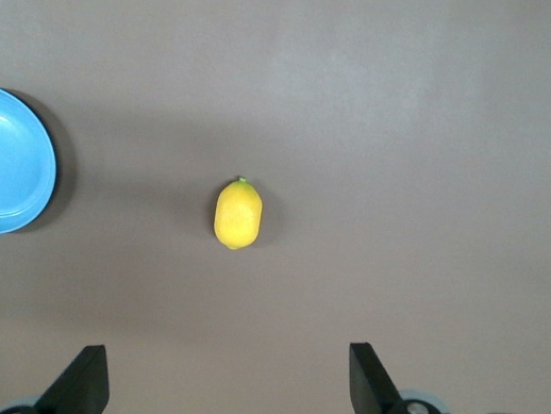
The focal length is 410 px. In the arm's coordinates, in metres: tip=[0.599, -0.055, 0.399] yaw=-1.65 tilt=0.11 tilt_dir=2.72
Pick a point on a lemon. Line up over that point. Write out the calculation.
Lemon: pixel (238, 203)
Going straight down, the gripper lands at: (256, 179)
Error right in the picture ~ -0.021 m
Error up in the picture ~ -0.020 m
Picture right, in the arm's axes = (cos(yaw), sin(yaw)) = (cos(-1.65), sin(-1.65)) = (-0.079, -0.997)
Picture up, in the arm's axes = (-sin(yaw), cos(yaw)) = (0.997, -0.079)
Move = error right * picture right + error up * picture up = -0.021 * (-0.079, -0.997) + (-0.020) * (0.997, -0.079) = (-0.018, 0.023) m
Goal = tip + move = (0.599, -0.055) + (-0.018, 0.023) = (0.581, -0.032) m
Length of the move = sqrt((-0.018)**2 + 0.023**2) = 0.029 m
Lined up to begin with (within 0.02 m)? 0.029 >= 0.02, so no
